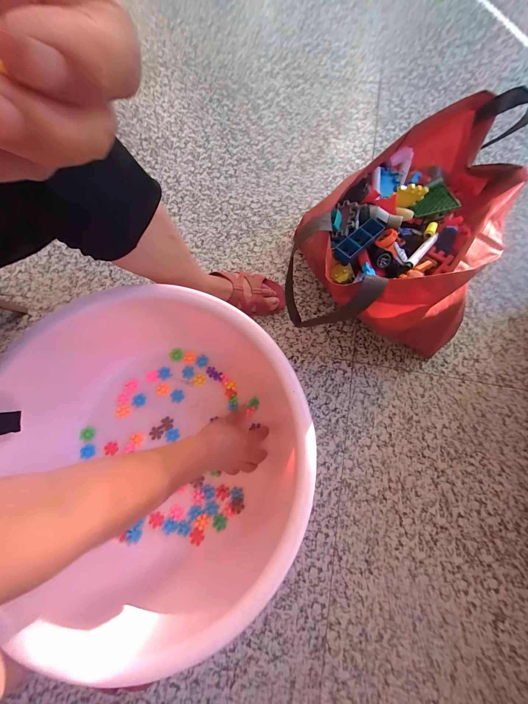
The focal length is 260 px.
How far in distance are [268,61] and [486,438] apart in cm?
114.5

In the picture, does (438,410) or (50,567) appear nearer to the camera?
(50,567)

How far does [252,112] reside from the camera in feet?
2.385

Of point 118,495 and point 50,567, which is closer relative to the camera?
point 50,567

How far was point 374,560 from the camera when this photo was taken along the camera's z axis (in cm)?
46.7

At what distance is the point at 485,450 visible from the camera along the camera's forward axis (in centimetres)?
50.8

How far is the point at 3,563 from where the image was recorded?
17.2 centimetres

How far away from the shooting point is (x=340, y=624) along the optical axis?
17.56 inches

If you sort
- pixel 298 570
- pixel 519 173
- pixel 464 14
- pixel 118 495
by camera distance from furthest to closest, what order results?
1. pixel 464 14
2. pixel 298 570
3. pixel 519 173
4. pixel 118 495

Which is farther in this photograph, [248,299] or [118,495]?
[248,299]

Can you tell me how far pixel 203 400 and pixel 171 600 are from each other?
302 mm

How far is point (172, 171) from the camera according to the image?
2.262 feet

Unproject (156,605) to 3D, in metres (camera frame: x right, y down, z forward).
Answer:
(-0.151, 0.357, 0.372)

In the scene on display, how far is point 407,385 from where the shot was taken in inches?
21.34

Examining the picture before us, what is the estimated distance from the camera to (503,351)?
0.554m

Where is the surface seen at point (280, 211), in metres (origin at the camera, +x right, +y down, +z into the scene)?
(0.039, -0.345, 0.647)

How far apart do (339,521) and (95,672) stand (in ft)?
1.244

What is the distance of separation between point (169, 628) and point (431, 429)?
0.521m

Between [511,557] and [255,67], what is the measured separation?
1.338 metres

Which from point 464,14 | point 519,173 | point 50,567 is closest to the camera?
point 50,567

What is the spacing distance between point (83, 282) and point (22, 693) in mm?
739

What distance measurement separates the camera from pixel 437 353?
21.76 inches

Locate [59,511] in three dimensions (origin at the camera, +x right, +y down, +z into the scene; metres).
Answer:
(-0.166, 0.130, 0.214)
